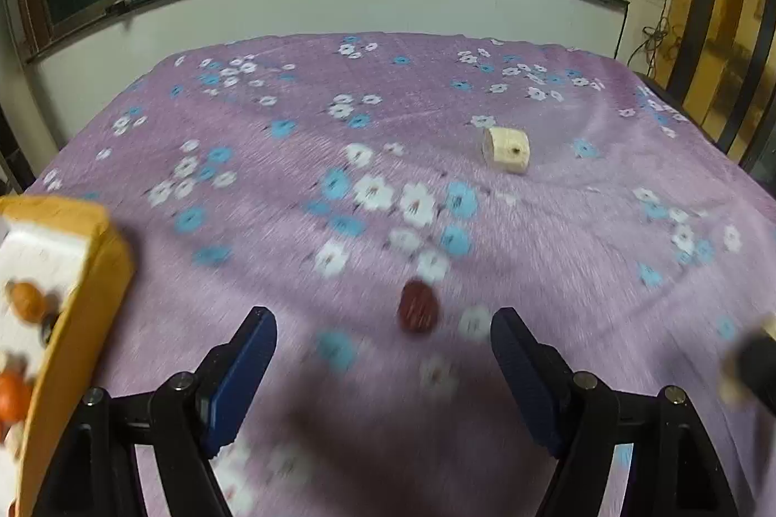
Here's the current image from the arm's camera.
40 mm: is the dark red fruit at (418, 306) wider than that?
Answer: no
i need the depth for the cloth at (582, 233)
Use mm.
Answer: The camera is 178 mm from the cloth at (582, 233).
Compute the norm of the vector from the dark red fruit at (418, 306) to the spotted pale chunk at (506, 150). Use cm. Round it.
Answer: 13 cm
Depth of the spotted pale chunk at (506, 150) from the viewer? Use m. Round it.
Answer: Close to 0.22 m.
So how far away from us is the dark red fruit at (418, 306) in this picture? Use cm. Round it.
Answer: Close to 15 cm.
